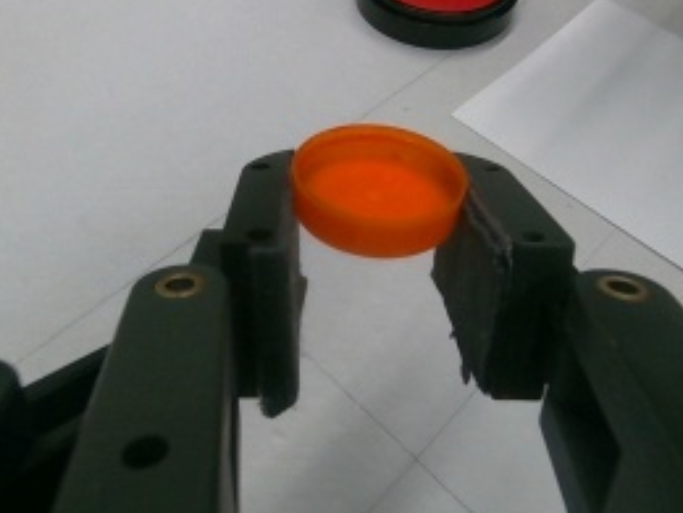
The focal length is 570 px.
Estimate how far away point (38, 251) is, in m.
0.173
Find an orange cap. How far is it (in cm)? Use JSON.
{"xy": [379, 188], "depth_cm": 10.7}
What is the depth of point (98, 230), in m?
0.178
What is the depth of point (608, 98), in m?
0.219
